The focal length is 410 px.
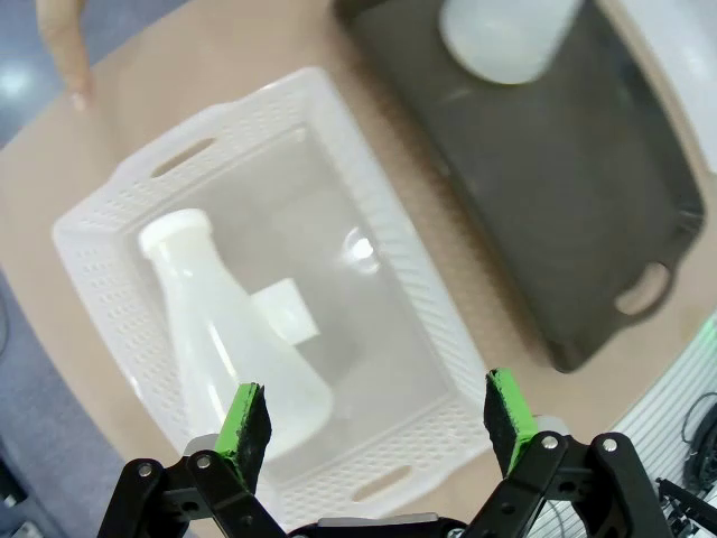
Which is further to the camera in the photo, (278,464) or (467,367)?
(278,464)

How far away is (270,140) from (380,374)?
209mm

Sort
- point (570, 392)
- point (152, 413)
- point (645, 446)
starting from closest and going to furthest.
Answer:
point (152, 413), point (570, 392), point (645, 446)

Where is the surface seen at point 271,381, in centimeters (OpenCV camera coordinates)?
(-5.4, 6.7, 24.3)

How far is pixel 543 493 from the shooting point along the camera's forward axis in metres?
0.077

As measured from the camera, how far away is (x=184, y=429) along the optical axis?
243 millimetres

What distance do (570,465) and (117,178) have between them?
267 millimetres

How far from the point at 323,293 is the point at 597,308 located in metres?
0.270

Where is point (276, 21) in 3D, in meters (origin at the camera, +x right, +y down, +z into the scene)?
(-0.070, -0.216, 0.296)

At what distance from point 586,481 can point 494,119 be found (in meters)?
0.313

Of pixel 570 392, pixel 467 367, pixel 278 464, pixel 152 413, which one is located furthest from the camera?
pixel 570 392

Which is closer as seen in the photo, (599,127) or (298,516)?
(298,516)

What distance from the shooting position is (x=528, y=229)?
338 millimetres

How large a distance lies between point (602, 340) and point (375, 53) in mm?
332

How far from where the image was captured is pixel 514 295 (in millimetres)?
344

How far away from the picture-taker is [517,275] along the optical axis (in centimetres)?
33.8

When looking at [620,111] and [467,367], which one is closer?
[467,367]

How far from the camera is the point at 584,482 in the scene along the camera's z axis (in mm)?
88

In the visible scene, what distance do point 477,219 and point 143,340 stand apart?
27.5 centimetres

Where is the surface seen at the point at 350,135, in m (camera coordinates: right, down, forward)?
(-0.005, -0.086, 0.240)

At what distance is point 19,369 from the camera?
1.024 meters

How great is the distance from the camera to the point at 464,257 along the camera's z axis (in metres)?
0.334

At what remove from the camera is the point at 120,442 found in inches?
12.12
